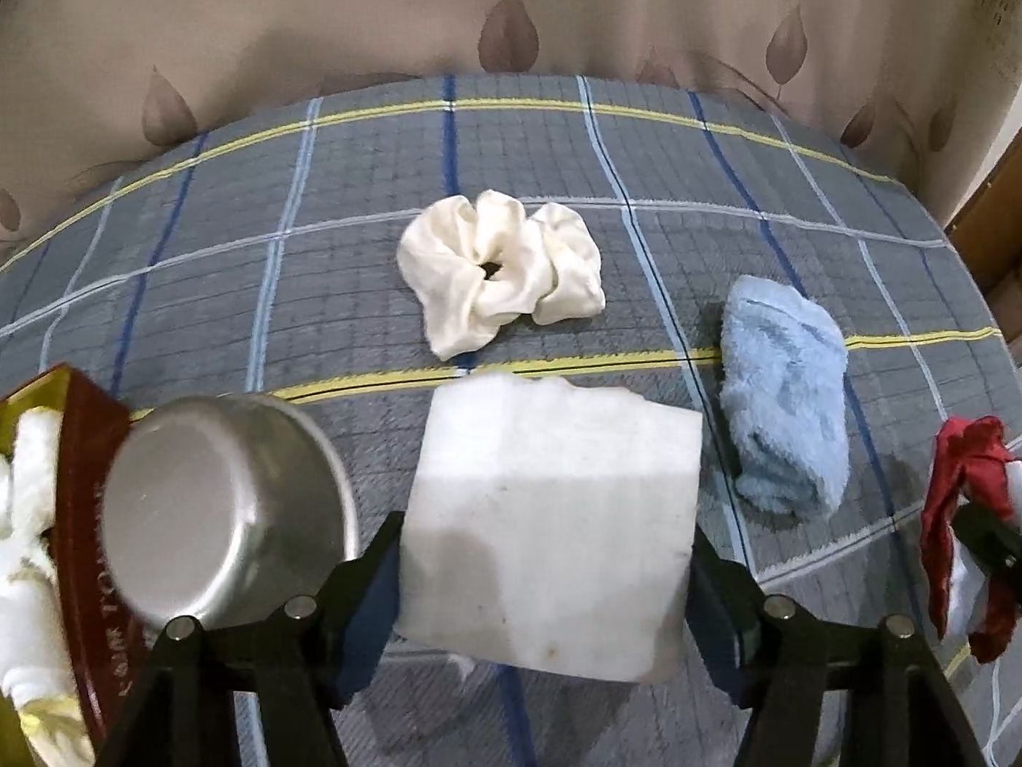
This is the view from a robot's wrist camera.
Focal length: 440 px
- Versus the white foam block near (548, 529), is the light blue fluffy cloth near (786, 356) further right or further left in the image?
- right
- To put the white foam block near (548, 529) where the steel bowl near (230, 512) is, should it go right or left in the photo?
- left
- Would a person carrying the light blue fluffy cloth near (786, 356) over to the cream scrunchie have to move it toward the right or the left side of the photo?
- left
- Is the cream scrunchie narrow enough for gripper fingers that max out at 8.2 inches? True or false?
- true
- Starting from the white foam block near (548, 529), which way in the image do you go to reach the light blue fluffy cloth near (786, 356): up or down?
- up
- Thinking about the light blue fluffy cloth near (786, 356), would the white foam block near (548, 529) need to go farther away from the camera or closer to the camera to end up in the same spot?
- farther
